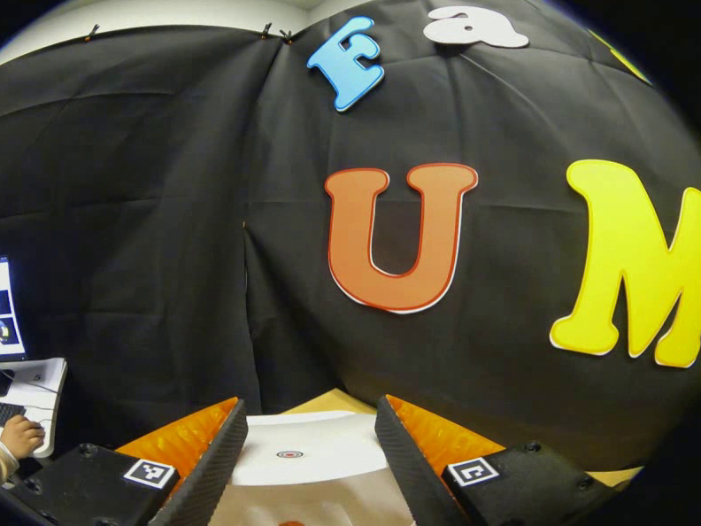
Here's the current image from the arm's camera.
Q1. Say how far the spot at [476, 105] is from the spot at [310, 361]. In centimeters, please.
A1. 76.4 cm

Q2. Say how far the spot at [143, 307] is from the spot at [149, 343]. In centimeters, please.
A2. 11.9 cm

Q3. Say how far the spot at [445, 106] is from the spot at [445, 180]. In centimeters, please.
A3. 17.2 cm

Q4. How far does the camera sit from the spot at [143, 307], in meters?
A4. 0.594 m

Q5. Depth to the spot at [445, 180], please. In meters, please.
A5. 0.426 m

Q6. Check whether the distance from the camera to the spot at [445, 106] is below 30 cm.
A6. no

